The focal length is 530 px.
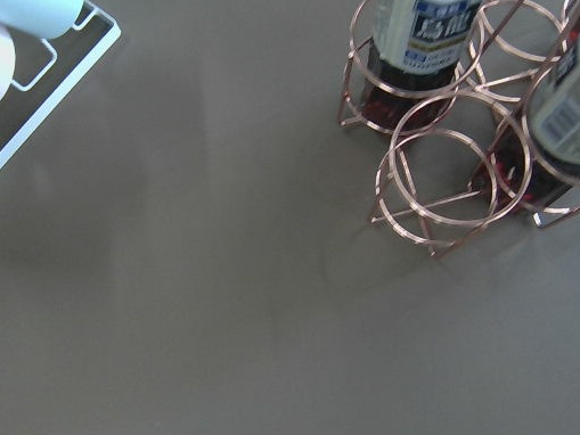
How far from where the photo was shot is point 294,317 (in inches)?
16.64

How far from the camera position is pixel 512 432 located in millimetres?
399

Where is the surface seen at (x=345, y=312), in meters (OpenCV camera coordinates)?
(0.045, 0.076, 0.423)

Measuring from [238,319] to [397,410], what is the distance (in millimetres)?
141

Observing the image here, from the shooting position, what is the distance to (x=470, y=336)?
41.7cm

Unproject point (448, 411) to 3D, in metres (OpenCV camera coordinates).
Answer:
(0.121, 0.149, 0.403)

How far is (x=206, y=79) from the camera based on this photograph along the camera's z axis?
477mm

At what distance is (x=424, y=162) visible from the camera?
45.4 cm

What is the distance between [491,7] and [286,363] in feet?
1.20

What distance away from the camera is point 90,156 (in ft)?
1.51

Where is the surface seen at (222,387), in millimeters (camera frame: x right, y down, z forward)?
(-53, 134, 409)

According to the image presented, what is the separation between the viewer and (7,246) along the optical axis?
1.446 feet

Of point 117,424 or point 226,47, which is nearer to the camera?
point 117,424

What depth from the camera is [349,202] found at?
446 mm

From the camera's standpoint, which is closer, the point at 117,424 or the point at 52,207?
the point at 117,424

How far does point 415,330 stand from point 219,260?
6.59 inches

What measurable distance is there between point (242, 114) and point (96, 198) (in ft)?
0.48

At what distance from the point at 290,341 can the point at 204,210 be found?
0.427 ft

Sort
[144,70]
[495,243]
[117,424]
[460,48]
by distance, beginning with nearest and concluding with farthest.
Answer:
[460,48] < [117,424] < [495,243] < [144,70]

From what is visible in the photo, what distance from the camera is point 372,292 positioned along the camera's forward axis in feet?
1.40

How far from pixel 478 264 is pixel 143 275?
10.75 inches

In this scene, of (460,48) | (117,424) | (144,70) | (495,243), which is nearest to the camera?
(460,48)

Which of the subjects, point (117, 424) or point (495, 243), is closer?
point (117, 424)
